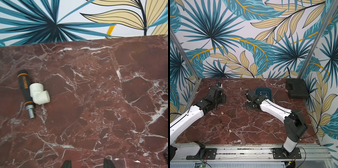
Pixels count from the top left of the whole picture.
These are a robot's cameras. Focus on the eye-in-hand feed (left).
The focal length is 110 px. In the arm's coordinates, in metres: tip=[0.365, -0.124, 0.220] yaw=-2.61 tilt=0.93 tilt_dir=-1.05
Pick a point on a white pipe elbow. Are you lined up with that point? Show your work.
White pipe elbow: pixel (39, 94)
Spot straight below the gripper: (86, 160)
Gap right in the image: about -0.133 m
Gap up in the image: about 0.159 m
Image right, in the arm's axes = (cos(yaw), sin(yaw)) = (cos(-2.61), sin(-2.61)) = (-0.862, -0.507)
Image up, in the arm's axes = (-sin(yaw), cos(yaw)) = (0.507, -0.862)
Move = gap right * image right + gap up * image up = -0.133 * (-0.862, -0.507) + 0.159 * (0.507, -0.862) = (0.195, -0.070) m
Goal = tip + move = (0.365, -0.124) + (0.195, -0.070) = (0.560, -0.194) m
Length of the move = sqrt(0.195^2 + (-0.070)^2) = 0.207 m
Lined up (within 0.02 m)? 0.207 >= 0.02, so no
